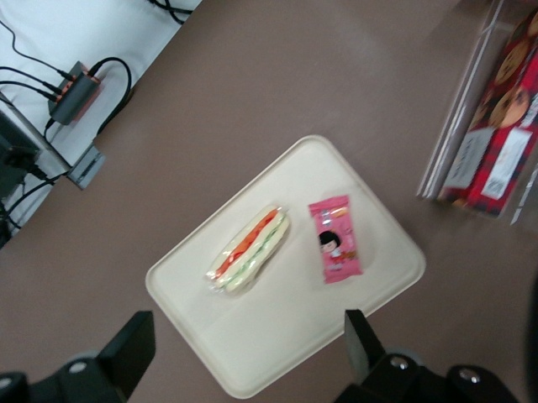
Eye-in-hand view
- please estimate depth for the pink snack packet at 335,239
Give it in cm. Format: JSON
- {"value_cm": 45.2}
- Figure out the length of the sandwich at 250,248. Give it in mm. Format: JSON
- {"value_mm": 167}
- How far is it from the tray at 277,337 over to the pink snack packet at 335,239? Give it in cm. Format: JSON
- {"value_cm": 19.1}
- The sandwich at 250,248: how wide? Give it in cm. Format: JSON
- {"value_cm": 6.0}
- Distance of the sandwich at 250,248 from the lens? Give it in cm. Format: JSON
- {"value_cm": 49.7}
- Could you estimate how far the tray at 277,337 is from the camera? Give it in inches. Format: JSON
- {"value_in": 20.2}
